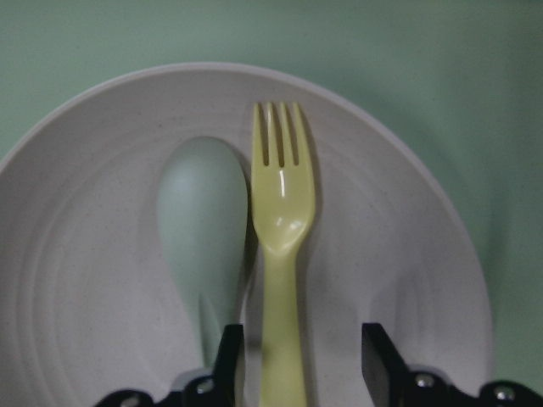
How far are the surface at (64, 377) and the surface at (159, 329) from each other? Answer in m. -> Roughly 0.046 metres.
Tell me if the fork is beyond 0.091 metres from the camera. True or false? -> True.
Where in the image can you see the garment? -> I don't see any garment in this image.
